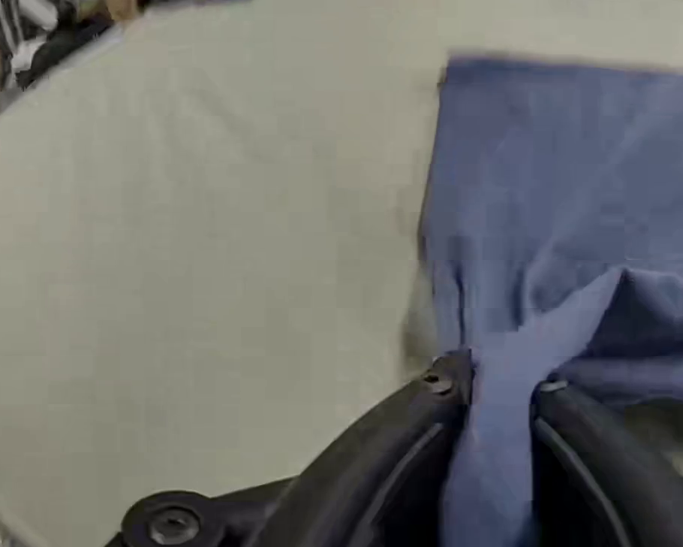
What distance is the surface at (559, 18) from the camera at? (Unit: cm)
I'd estimate 50.7cm.
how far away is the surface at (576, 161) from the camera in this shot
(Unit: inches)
10.8in or so.
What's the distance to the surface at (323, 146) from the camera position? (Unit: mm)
Its depth is about 365mm.
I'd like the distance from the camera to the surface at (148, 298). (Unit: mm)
Maybe 286mm.
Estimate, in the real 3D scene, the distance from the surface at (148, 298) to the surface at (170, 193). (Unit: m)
That's roughly 0.111m.
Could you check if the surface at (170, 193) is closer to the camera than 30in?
Yes.
